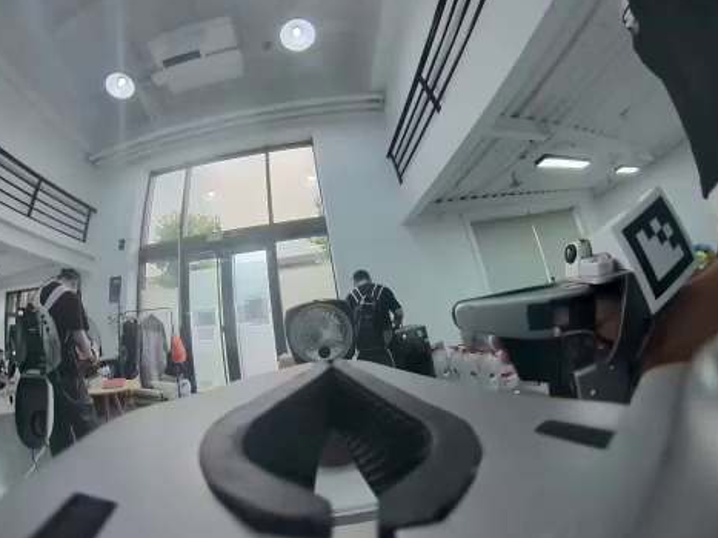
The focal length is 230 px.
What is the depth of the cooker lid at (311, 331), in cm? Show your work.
True size ≈ 25.8 cm
Edge pixels: (285, 331), (354, 331)
Size in pixels = 354 - 285 = 69 px
Distance from the camera = focal length × true size / size in pixels = 230 × 25.8 / 69 = 86.0 cm
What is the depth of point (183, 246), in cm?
365.5
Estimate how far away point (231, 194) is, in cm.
401.3
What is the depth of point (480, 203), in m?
3.542
